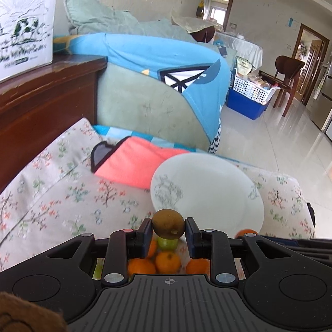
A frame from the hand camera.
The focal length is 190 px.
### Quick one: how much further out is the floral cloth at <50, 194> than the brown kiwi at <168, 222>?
5.6 inches

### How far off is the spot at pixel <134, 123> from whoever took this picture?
19.0 inches

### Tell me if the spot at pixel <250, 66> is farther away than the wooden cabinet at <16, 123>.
Yes

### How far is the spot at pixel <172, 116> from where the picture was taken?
17.5 inches

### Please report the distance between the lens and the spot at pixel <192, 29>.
60.5 inches

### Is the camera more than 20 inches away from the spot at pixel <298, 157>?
Yes

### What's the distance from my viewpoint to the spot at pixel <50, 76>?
10.0 inches

